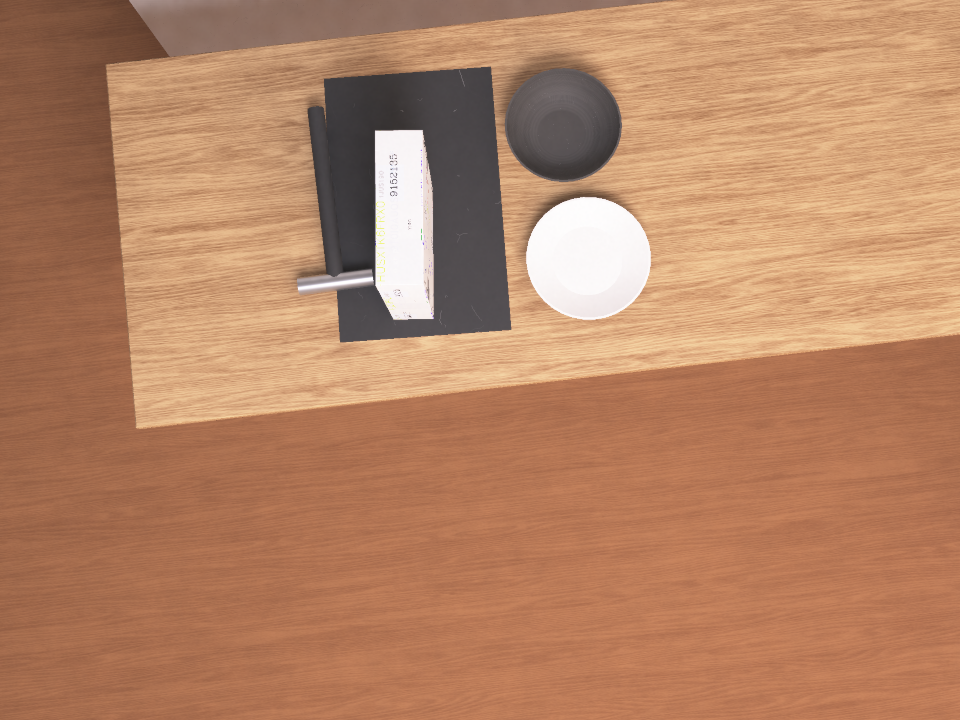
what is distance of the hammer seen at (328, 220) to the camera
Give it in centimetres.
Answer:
176 centimeters.
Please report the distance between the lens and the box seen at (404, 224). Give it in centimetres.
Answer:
149 centimeters.
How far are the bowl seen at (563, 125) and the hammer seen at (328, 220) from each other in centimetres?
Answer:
38 centimeters.
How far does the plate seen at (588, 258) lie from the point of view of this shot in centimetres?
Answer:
177 centimeters.
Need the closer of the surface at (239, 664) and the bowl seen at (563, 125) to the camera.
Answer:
The bowl seen at (563, 125).
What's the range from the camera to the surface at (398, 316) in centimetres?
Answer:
174 centimeters.
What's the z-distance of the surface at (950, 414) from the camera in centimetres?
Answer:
258 centimeters.
